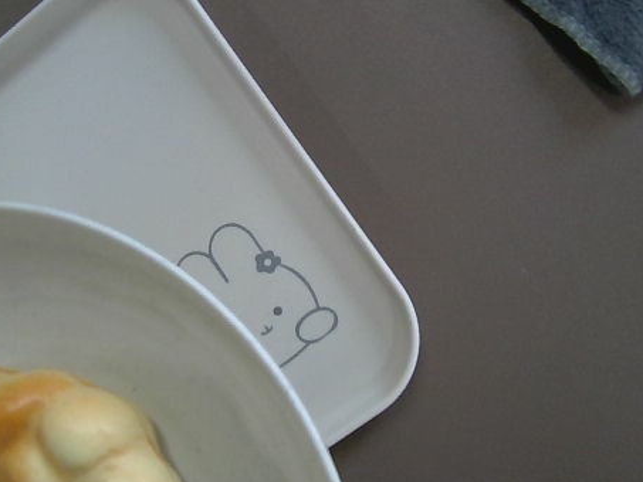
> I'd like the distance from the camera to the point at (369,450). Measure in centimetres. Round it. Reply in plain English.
Looking through the camera, the point at (369,450) is about 27 cm away.
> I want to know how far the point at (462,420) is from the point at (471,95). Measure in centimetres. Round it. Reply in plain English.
Straight-line distance, the point at (462,420) to the point at (471,95): 13 cm.
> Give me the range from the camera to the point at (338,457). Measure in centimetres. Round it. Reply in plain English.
The camera sees the point at (338,457) at a depth of 27 cm.
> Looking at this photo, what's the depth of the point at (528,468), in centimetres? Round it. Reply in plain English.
Measured from the camera, the point at (528,468) is 26 cm away.
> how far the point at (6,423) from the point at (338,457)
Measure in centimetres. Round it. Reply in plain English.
From the point at (6,423) to the point at (338,457) it is 14 cm.
